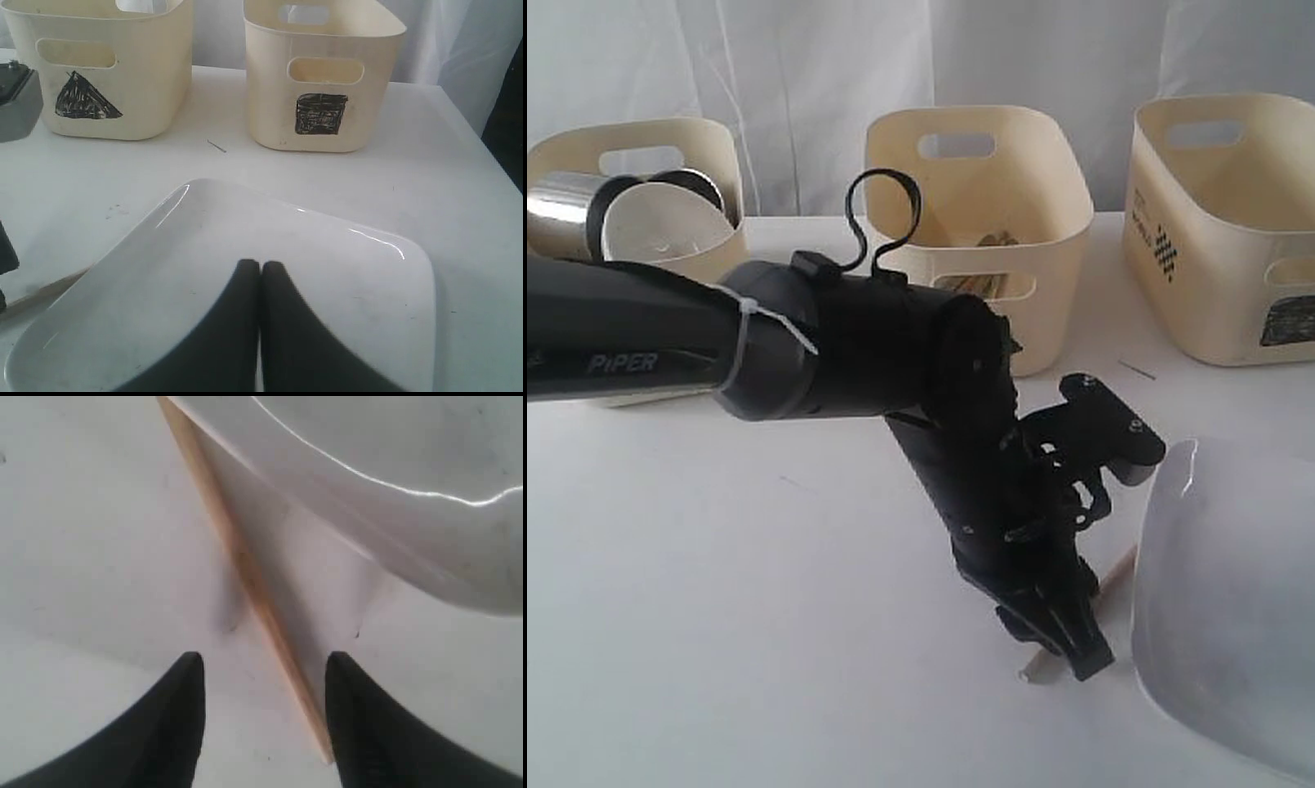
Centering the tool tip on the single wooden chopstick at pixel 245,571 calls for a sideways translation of 7 millimetres to the left.
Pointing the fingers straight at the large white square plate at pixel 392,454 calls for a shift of 44 millimetres to the right and 61 millimetres up.
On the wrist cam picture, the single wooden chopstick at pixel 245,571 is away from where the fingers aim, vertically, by 25 millimetres up.
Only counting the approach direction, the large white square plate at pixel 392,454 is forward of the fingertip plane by 45 millimetres.
